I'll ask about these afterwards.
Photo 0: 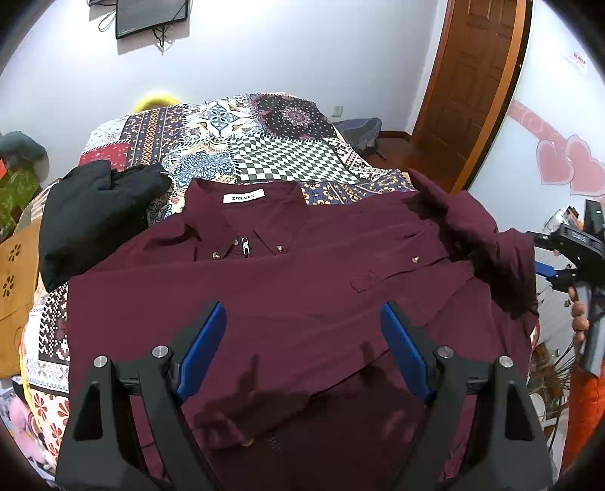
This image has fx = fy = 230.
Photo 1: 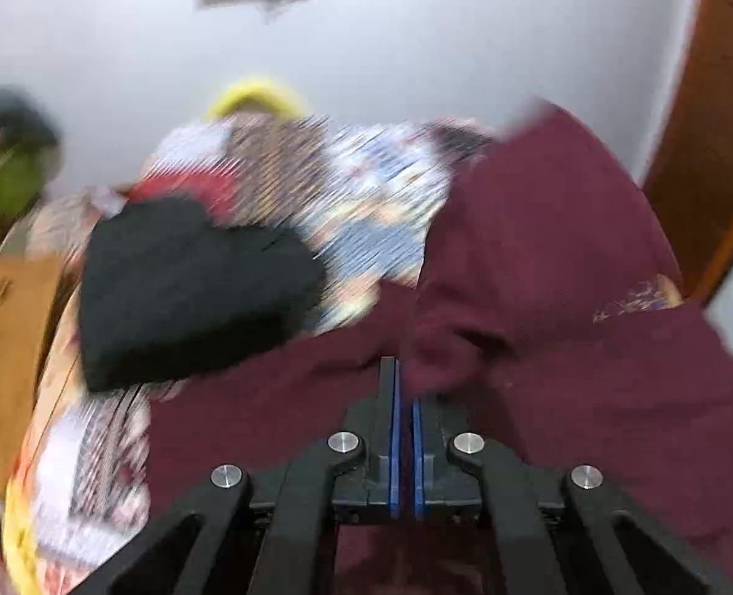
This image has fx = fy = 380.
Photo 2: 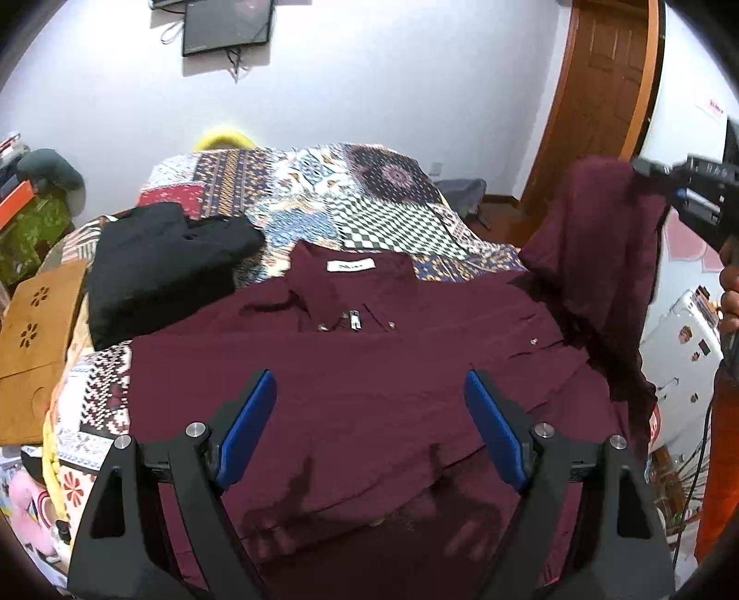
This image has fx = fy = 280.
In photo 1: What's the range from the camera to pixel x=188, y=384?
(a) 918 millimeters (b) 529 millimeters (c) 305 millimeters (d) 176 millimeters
c
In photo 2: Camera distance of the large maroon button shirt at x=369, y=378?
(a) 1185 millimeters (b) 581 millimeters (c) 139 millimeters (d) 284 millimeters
d
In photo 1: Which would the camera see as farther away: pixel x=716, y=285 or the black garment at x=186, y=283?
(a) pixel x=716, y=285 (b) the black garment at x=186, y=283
a
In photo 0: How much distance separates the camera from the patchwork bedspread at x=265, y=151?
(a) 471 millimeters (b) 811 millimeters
a
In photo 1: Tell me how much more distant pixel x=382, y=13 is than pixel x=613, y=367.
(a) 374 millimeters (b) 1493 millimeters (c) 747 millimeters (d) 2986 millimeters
c
